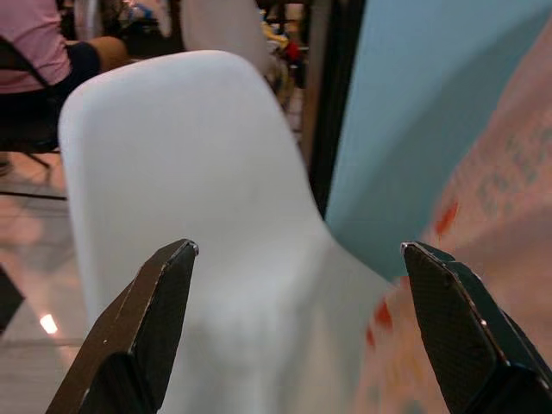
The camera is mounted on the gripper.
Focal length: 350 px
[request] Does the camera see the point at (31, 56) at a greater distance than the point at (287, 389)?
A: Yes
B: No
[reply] A
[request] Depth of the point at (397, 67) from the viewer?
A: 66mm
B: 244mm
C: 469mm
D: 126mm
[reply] C
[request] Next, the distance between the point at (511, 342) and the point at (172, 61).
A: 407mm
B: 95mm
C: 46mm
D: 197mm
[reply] A
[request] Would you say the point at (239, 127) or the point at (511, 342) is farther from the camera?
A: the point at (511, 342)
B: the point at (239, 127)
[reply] B
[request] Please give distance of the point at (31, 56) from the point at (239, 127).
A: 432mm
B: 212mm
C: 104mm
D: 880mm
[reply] D
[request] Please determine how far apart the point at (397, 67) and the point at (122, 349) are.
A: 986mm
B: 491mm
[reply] B
